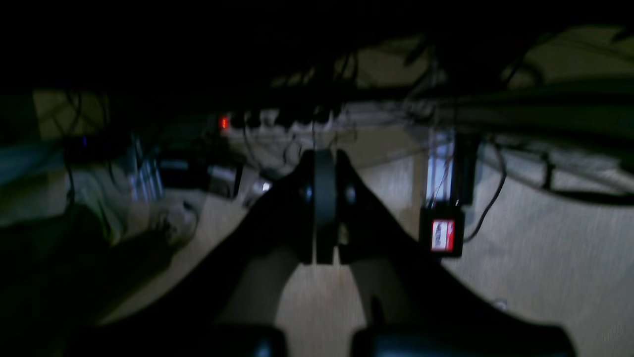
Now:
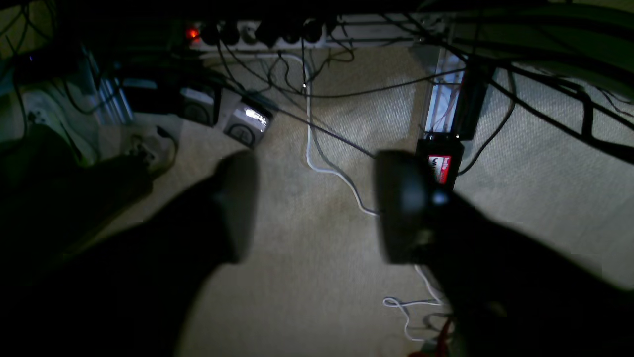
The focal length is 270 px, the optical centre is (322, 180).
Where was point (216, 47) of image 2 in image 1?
[242, 134]
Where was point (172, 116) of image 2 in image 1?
[198, 192]
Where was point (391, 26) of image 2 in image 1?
[384, 113]
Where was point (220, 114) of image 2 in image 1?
[240, 189]
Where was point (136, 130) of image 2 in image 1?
[164, 205]
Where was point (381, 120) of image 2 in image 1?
[385, 191]
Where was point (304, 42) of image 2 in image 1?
[315, 126]
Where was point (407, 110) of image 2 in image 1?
[408, 181]
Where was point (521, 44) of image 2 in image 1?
[488, 120]
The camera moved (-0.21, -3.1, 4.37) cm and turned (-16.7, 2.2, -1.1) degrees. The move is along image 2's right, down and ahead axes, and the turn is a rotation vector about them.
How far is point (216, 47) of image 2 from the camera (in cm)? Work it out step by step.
Same point in image 1: (242, 134)
Lens distortion: small
Without the rotation = (242, 134) rotated by (16.7, -2.2, 1.1) degrees = (224, 43)
Parallax in x = 224 - 216 = 8 px, too small to triangulate
Depth ≈ 52.2 cm
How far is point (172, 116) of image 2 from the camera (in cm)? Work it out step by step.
Same point in image 1: (198, 192)
Lens distortion: small
Without the rotation = (198, 192) rotated by (16.7, -2.2, 1.1) degrees = (181, 109)
Parallax in x = 181 - 172 = 9 px, too small to triangulate
Depth ≈ 68.0 cm
